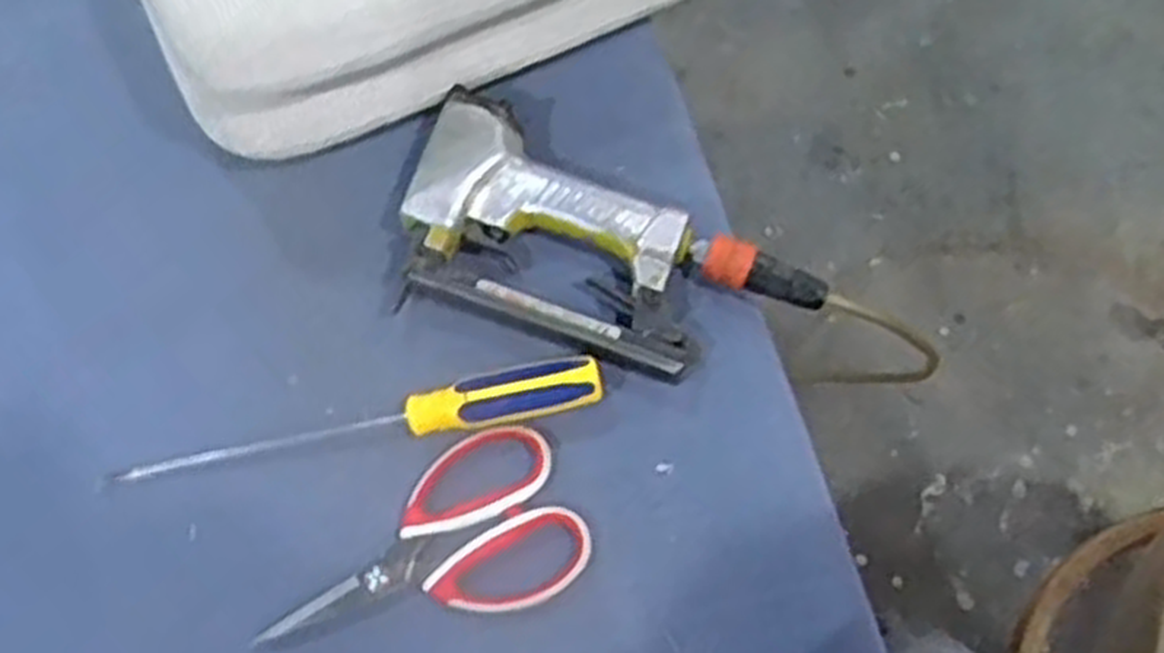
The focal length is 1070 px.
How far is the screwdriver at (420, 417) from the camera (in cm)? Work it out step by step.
Edges: (110, 481), (600, 373)
Actual span parallel to the image plane ≈ 28.9 cm
Span in the image = √((600 − 110)² + (481 − 373)²) = 502 px
Distance from the camera = focal length × actual span / span in the image = 1070 × 28.9 / 502 = 61.6 cm
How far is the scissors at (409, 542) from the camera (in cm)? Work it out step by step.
Edges: (259, 633), (572, 584)
Actual span parallel to the image plane ≈ 17.8 cm
Span in the image = √((572 − 259)² + (633 − 584)²) = 317 px
Distance from the camera = focal length × actual span / span in the image = 1070 × 17.8 / 317 = 60.1 cm
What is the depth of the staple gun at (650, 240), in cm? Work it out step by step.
Edges: (427, 138), (821, 306)
Actual span parallel to the image plane ≈ 25.6 cm
Span in the image = √((821 − 427)² + (306 − 138)²) = 428 px
Distance from the camera = focal length × actual span / span in the image = 1070 × 25.6 / 428 = 64.0 cm
